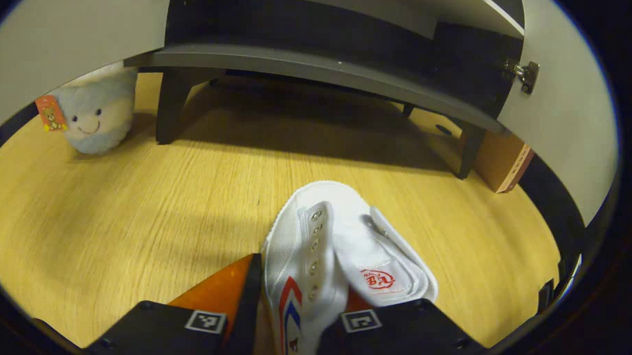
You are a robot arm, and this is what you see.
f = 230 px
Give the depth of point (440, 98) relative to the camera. Point (440, 98) is at a depth of 21.6 centimeters.
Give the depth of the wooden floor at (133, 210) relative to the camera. The wooden floor at (133, 210) is at a depth of 15.1 centimeters.
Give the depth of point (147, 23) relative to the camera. Point (147, 23) is at a depth of 10.0 centimeters.
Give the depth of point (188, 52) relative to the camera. Point (188, 52) is at a depth of 13.7 centimeters.
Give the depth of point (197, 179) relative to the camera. Point (197, 179) is at a depth of 20.6 centimeters.
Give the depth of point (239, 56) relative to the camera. Point (239, 56) is at a depth of 14.8 centimeters.
